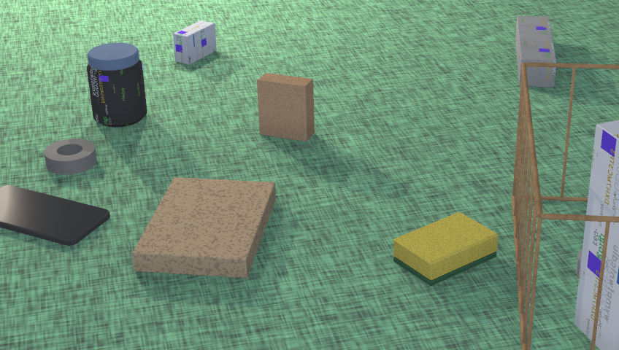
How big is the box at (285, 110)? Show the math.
True size ≈ 8.3 cm
Endpoints: (285, 75), (286, 138)
Apparent size = √((286 − 285)² + (138 − 75)²) = 63 px
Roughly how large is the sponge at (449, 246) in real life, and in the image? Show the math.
True size ≈ 10.1 cm
Endpoints: (402, 266), (490, 230)
Apparent size = √((490 − 402)² + (266 − 230)²) = 95 px
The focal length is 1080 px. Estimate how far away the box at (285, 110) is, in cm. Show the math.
Distance from the camera = focal length × true size / apparent size = 1080 × 8.3 / 63 = 142.3 cm
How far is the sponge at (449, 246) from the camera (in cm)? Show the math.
Distance from the camera = focal length × true size / apparent size = 1080 × 10.1 / 95 = 114.8 cm
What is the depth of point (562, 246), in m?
1.156
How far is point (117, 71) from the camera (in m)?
1.410
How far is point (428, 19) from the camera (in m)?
1.795
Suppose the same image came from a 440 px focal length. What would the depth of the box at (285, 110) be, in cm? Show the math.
Distance from the camera = focal length × true size / apparent size = 440 × 8.3 / 63 = 58.0 cm
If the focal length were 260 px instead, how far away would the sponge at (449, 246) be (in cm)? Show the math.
Distance from the camera = focal length × true size / apparent size = 260 × 10.1 / 95 = 27.6 cm
